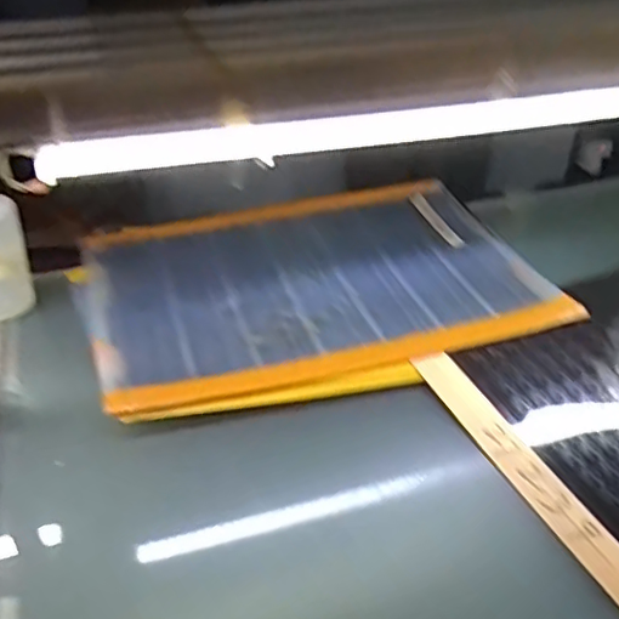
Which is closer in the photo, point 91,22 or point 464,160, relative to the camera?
point 91,22

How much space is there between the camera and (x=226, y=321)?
88.4 centimetres

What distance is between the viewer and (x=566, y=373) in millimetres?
784

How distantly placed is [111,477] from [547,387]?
0.537 m

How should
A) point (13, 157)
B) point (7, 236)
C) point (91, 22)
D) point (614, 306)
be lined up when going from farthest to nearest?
point (614, 306), point (7, 236), point (91, 22), point (13, 157)

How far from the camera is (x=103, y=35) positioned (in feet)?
2.405

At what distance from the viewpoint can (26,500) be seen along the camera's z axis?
91.4 centimetres

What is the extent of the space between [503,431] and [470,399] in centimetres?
8.7

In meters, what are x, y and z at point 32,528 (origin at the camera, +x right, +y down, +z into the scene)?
(-0.374, 0.295, 0.945)

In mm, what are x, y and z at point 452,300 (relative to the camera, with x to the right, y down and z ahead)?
(190, -12, 947)

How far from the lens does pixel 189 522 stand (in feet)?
3.115

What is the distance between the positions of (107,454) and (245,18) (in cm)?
52.2

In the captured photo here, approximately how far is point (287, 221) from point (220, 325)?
0.849 ft

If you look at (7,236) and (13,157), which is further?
(7,236)

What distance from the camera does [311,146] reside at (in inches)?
25.05

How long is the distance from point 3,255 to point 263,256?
35.2cm

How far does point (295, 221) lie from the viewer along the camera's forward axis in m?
1.069

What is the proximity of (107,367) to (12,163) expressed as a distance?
25.9 cm

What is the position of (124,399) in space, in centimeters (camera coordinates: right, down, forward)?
(-19.2, 9.4, 72.9)

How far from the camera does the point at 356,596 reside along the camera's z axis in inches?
28.67

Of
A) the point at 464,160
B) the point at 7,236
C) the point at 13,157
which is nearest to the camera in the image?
the point at 13,157

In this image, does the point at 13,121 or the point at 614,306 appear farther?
the point at 614,306

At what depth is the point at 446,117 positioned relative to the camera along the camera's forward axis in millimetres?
654
